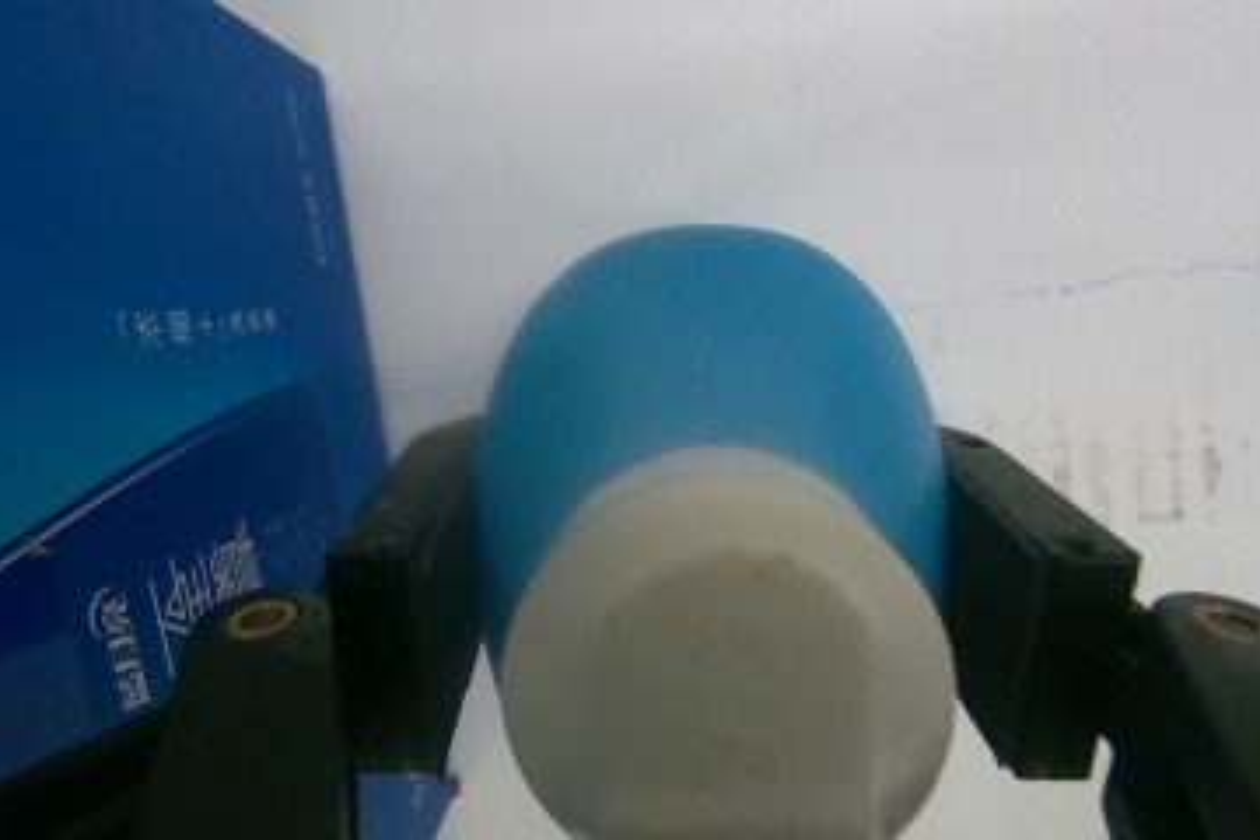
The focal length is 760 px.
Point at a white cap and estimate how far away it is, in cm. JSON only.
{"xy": [729, 670], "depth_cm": 6.2}
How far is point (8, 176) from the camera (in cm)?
12.5
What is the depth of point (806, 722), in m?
0.062
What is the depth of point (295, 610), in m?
0.069
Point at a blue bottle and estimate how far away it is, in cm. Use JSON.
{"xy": [642, 705], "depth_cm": 6.3}
